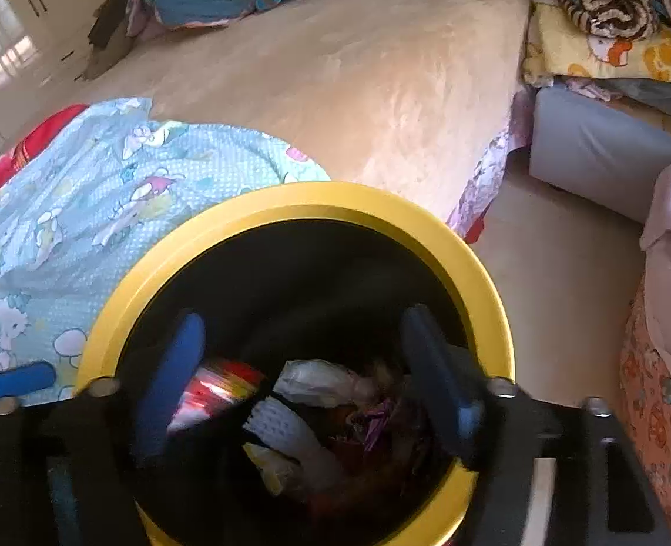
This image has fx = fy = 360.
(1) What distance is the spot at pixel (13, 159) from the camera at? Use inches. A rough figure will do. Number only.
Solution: 24
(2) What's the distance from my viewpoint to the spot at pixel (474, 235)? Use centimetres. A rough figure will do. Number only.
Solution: 72
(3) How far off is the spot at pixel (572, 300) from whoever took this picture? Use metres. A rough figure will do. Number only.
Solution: 0.59
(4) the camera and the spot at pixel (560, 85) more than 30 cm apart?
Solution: yes
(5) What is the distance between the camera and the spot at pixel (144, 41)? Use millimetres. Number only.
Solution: 1249
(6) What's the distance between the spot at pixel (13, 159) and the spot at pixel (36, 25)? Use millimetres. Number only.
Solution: 2170
